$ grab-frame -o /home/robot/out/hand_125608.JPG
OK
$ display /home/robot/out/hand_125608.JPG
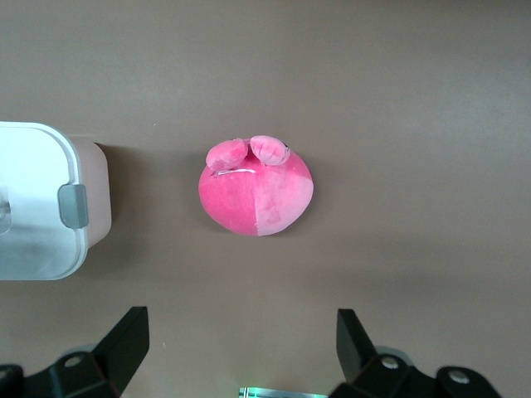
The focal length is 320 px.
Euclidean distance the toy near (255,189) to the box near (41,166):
30.4 centimeters
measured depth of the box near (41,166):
44.9 centimeters
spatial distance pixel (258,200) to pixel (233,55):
28.0 centimeters
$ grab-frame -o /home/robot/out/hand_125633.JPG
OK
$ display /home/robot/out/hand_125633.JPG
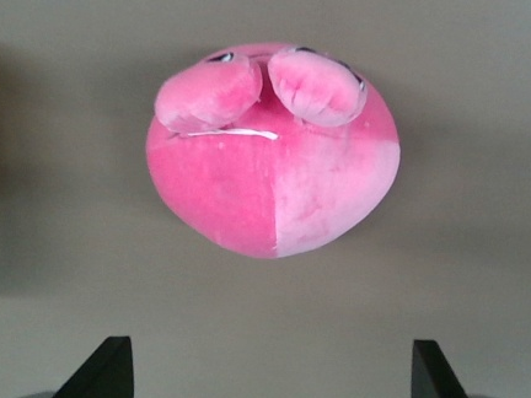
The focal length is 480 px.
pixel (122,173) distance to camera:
44.7 centimeters
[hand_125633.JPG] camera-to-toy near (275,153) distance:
28.4 centimeters
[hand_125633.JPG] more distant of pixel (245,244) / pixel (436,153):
Pixel (436,153)
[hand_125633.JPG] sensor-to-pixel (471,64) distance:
38.8 centimeters
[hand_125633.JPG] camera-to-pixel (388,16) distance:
37.9 centimeters
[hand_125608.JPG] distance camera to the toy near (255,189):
46.7 centimeters
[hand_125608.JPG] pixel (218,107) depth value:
58.4 centimeters
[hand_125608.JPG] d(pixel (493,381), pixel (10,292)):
101.6 centimeters
